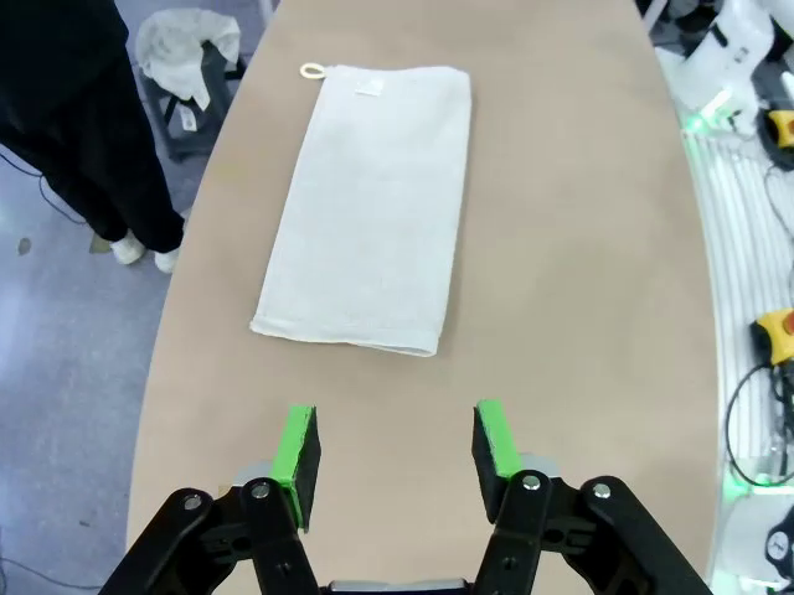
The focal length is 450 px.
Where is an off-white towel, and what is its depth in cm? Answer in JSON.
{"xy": [360, 269], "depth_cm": 43.1}
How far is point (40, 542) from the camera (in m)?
1.063
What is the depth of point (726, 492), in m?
0.489
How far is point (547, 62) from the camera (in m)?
0.532
